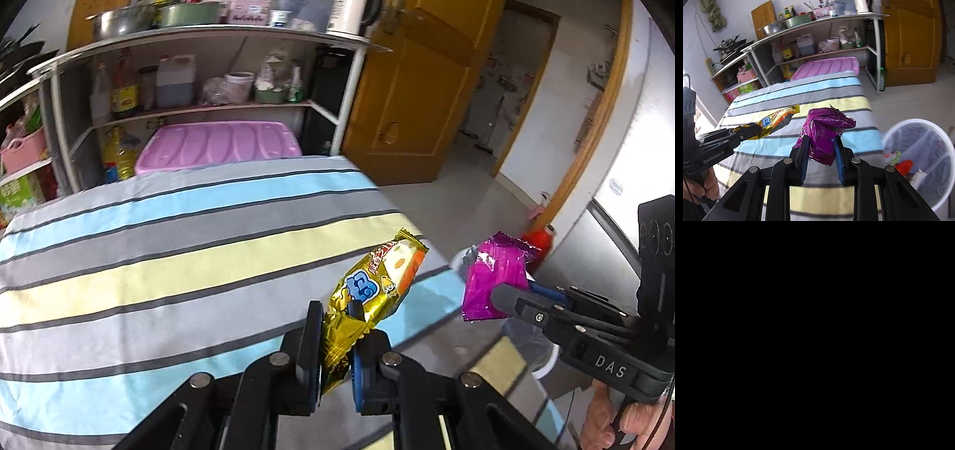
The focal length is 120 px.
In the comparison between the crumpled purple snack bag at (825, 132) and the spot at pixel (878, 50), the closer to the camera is the crumpled purple snack bag at (825, 132).
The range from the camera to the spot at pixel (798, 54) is 1.072m.
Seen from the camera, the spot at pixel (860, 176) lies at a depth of 0.057m.
